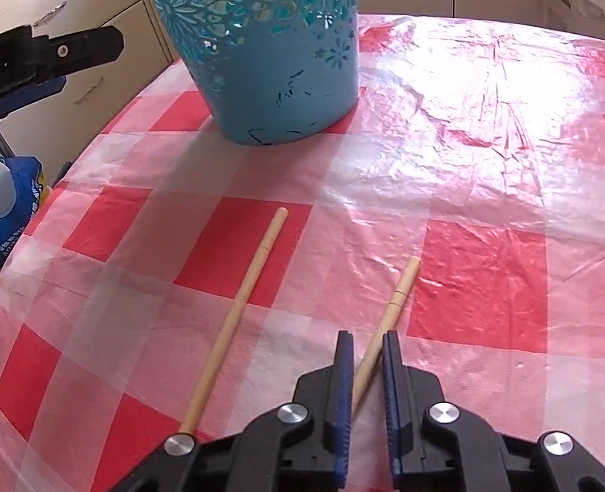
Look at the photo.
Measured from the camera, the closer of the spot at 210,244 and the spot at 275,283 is the spot at 275,283.
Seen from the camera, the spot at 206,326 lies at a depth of 15 centimetres.
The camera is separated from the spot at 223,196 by 20 centimetres.
